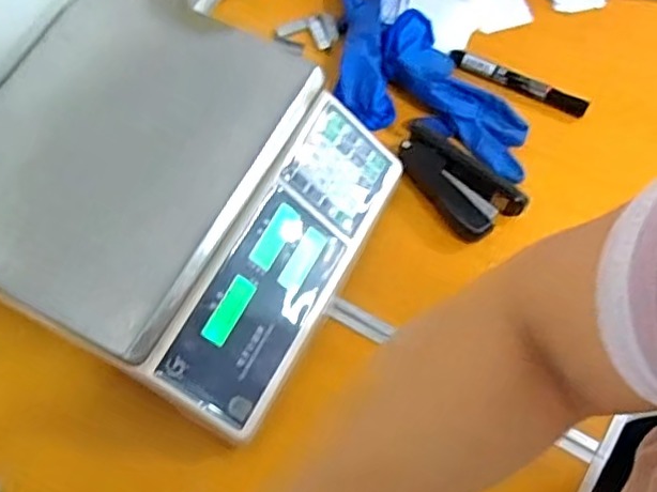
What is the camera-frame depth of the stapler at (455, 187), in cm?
56.7
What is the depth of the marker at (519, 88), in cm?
62.9
